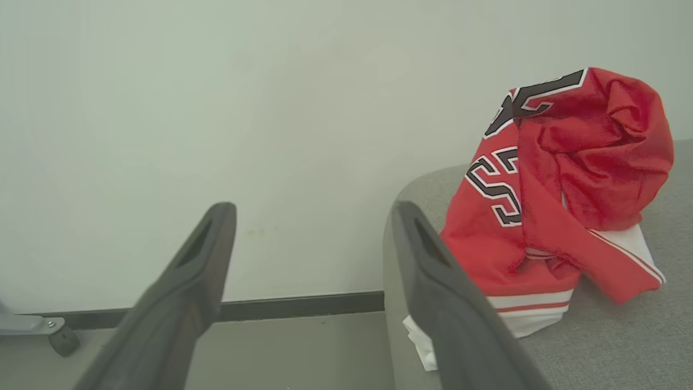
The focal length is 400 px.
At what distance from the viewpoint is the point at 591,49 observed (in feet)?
1.92

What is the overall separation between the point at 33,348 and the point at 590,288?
105.1cm

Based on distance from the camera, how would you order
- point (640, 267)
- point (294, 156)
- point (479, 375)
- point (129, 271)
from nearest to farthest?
1. point (479, 375)
2. point (640, 267)
3. point (294, 156)
4. point (129, 271)

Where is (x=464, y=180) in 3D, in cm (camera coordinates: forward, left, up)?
(32.9, -9.7, 1.2)

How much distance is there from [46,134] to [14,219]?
0.22 m

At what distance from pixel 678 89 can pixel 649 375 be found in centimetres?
54.8

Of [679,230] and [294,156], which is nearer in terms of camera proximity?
[679,230]

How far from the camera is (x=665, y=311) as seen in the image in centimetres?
29.2

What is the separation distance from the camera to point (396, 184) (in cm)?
68.7

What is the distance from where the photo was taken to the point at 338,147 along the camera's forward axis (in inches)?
25.95

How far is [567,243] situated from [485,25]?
39.5 cm

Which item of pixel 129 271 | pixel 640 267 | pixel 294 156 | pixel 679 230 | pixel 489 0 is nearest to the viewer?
pixel 640 267

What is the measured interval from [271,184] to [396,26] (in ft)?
1.07

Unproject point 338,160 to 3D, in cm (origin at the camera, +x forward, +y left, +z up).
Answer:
(66.9, 1.2, 5.8)

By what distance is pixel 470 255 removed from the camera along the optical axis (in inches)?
11.79

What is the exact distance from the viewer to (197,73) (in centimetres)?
60.6

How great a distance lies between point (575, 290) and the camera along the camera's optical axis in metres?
0.33

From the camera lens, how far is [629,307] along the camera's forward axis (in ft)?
0.99

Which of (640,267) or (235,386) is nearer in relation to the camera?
(640,267)

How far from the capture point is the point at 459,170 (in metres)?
0.57

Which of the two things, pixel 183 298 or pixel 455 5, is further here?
pixel 455 5

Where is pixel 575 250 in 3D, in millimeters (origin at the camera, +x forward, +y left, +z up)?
(290, -167, -40)

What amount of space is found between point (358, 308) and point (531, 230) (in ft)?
1.82
